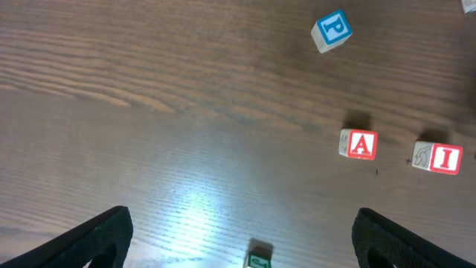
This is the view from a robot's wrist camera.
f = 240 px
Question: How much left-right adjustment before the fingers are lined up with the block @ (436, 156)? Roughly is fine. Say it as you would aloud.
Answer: eight inches right

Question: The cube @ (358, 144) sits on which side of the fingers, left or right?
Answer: right

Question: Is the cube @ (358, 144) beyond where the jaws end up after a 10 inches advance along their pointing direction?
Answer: nope

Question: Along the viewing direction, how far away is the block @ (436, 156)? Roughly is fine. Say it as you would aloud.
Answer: ten inches

